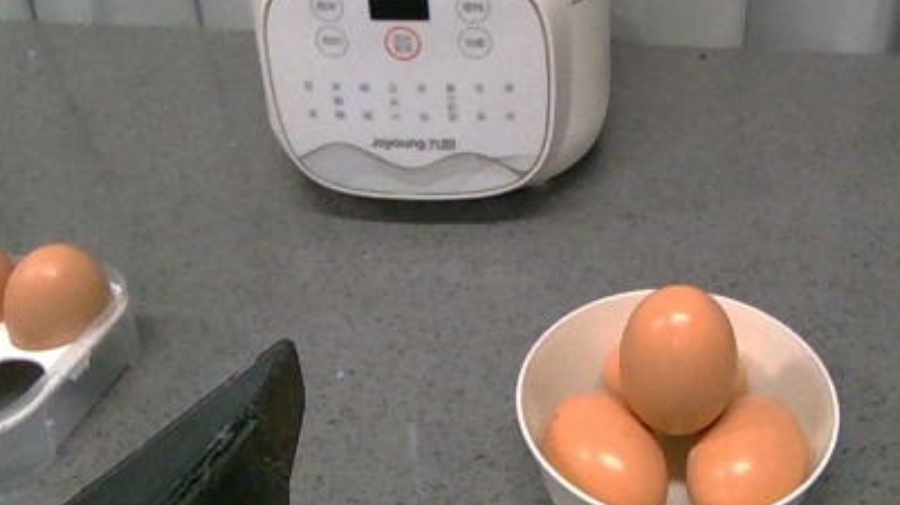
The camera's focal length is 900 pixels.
Compared with the fingertips, the egg near <54, 297> sits off to the side by 23 centimetres left.
Only counting the approach direction, the egg near <54, 297> is forward of the fingertip plane by 22 centimetres.
